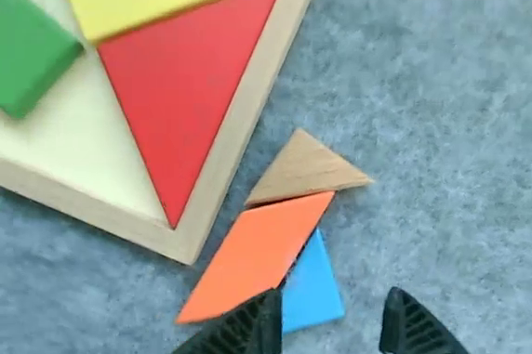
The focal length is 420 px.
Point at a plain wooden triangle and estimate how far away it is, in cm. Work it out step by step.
Position in the image: (302, 170)
Edge pixels: (296, 129), (309, 194)
Size in the image = sqrt((309 - 296)^2 + (194 - 129)^2) = 66 px
Real size: about 2.3 cm
Distance from the camera = focal length * real size / size in the image = 420 * 2.3 / 66 = 14.6 cm
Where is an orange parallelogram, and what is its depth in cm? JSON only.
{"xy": [252, 255], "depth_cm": 14.8}
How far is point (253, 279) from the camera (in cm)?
14.8
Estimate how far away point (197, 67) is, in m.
0.15
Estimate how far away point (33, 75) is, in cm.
14.3
